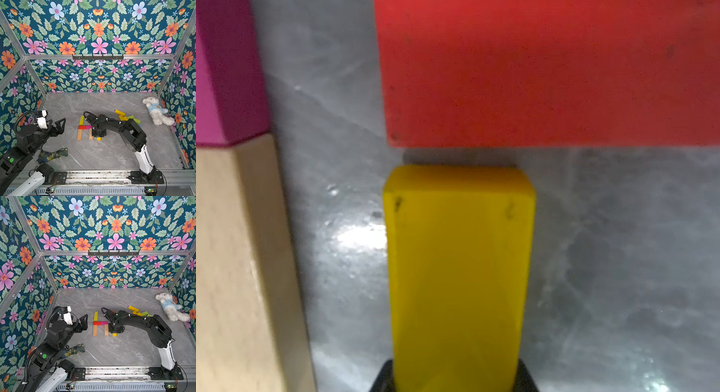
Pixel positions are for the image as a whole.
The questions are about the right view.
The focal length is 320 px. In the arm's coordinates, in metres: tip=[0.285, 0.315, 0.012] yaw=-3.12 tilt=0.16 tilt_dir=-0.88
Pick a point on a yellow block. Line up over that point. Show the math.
Yellow block: pixel (459, 288)
Going straight down, the gripper lands at: (443, 378)
Offset right in the picture: about 0.004 m
Offset up in the picture: about 0.039 m
Picture right, in the arm's axes = (cos(yaw), sin(yaw)) = (cos(-3.12), sin(-3.12)) = (-1.000, -0.022)
Picture up, in the arm's axes = (-sin(yaw), cos(yaw)) = (0.022, -1.000)
Move = offset right * picture right + offset up * picture up = 0.004 * (-1.000, -0.022) + 0.039 * (0.022, -1.000) = (-0.003, -0.039) m
Goal = tip + move = (0.285, 0.315) + (-0.003, -0.039) = (0.282, 0.276) m
Distance to move = sqrt((-0.003)^2 + (-0.039)^2) = 0.039 m
Already lined up (within 0.02 m)? 0.039 >= 0.02, so no
